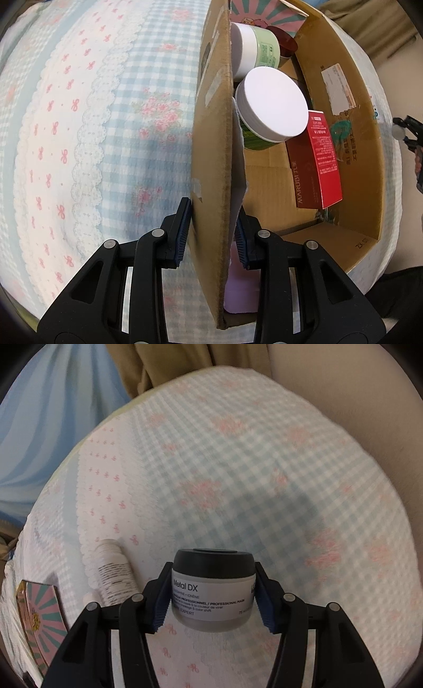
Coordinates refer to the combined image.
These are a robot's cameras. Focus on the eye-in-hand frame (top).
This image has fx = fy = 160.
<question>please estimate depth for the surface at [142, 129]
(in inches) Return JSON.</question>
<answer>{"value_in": 6.1}</answer>
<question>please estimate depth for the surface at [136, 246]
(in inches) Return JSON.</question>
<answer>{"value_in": 2.8}</answer>
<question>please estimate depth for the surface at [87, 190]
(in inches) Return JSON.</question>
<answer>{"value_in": 5.3}</answer>
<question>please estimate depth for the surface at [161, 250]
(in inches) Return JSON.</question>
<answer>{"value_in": 2.7}</answer>
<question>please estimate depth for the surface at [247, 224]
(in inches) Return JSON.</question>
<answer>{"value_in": 3.3}</answer>
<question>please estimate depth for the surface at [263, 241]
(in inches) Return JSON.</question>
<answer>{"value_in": 2.7}</answer>
